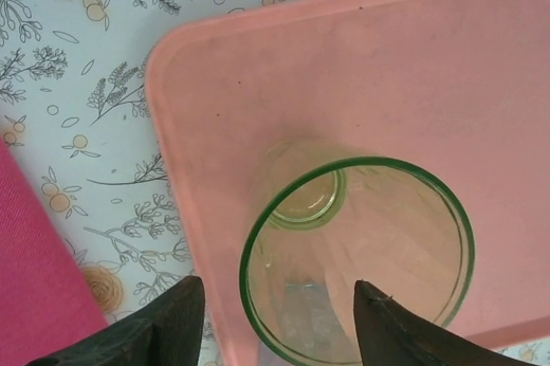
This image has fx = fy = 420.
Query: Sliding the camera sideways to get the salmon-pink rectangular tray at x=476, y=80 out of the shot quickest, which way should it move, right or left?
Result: Left
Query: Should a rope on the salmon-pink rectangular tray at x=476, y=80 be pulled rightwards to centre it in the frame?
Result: No
